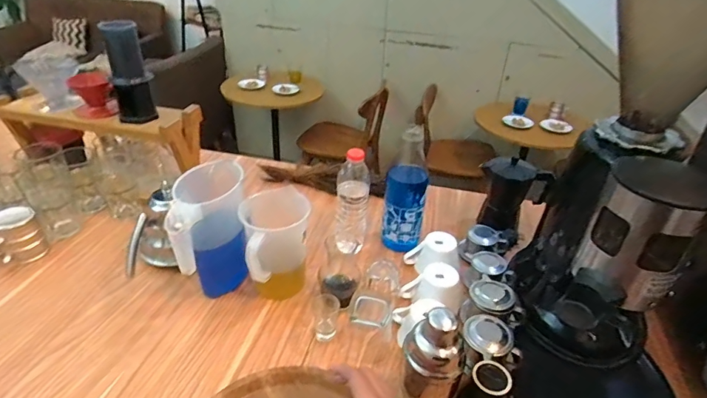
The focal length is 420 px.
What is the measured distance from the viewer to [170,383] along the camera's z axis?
615 mm

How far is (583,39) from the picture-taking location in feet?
6.955

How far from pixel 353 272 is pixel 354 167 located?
19.1 centimetres

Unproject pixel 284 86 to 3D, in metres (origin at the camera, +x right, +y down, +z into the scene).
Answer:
(-0.399, -0.646, 2.440)

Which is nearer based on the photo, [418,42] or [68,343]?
[68,343]

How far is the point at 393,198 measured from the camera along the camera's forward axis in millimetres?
826

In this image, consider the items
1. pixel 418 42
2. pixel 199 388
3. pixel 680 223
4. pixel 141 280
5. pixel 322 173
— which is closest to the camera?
pixel 680 223

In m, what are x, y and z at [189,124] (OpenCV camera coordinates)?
(-0.362, -0.164, 0.937)

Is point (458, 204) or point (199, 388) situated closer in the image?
point (199, 388)

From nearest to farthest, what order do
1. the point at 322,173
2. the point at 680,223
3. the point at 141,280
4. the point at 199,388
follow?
the point at 680,223, the point at 199,388, the point at 141,280, the point at 322,173

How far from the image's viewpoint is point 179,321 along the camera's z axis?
0.706 metres

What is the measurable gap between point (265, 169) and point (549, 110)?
173.3 centimetres

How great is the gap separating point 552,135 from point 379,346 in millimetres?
1578

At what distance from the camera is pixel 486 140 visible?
276.5 centimetres

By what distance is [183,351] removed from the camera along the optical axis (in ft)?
2.158

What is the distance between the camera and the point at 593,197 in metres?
0.847

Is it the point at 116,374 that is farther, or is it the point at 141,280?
the point at 141,280

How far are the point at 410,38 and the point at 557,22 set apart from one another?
787mm

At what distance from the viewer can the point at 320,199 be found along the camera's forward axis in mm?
1044

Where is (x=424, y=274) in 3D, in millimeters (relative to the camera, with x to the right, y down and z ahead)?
(125, 133, 744)

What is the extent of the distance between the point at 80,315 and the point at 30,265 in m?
0.189

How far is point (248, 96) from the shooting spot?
7.997ft

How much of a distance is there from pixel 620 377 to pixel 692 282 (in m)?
0.174
